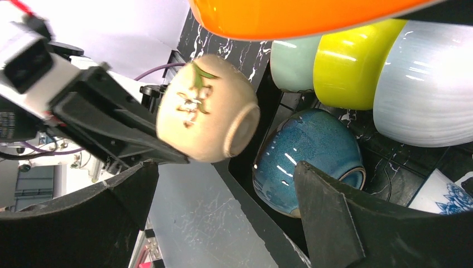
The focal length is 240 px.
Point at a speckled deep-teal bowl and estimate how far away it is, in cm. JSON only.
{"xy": [312, 139], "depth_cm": 22.0}
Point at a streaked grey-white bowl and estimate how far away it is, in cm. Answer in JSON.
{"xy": [423, 110], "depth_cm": 15.4}
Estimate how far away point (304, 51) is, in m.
0.24
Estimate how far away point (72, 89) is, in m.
0.22
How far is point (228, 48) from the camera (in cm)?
52.4
